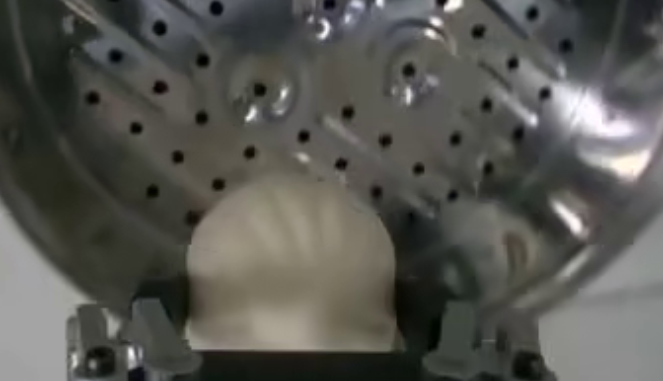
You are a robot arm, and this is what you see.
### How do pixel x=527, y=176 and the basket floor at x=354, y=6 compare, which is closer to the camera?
It's the basket floor at x=354, y=6.

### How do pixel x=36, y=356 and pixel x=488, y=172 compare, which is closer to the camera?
It's pixel x=488, y=172.

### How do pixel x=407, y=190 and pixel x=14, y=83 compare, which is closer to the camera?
It's pixel x=14, y=83.

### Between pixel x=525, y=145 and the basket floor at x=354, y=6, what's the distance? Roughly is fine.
Just about 4 in.

